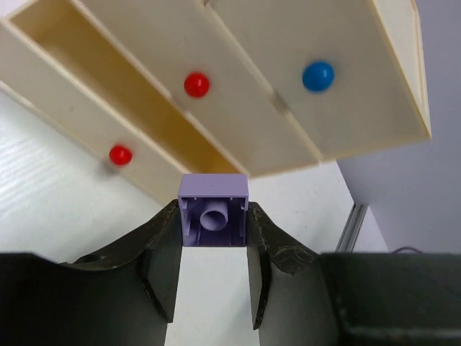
Prompt: How far would I have to move to get from the red knob near <197, 82> to the purple lego near <213, 200> in a straight line? Answer in centimeters. Number only.
Response: 11.4

Prompt: the purple lego, width
Answer in centimeters. Number only.
Response: 3.1

Prompt: Which of these is closer to the viewer: the blue knob near <319, 73> or the red knob near <197, 82>?
Response: blue knob

Prompt: I'd like to know the width of the red knob near <197, 82>. Answer in centimeters. Number only.
Response: 1.9

Prompt: Can I get the width of the blue knob near <319, 73>? Answer in centimeters. Number only.
Response: 1.9

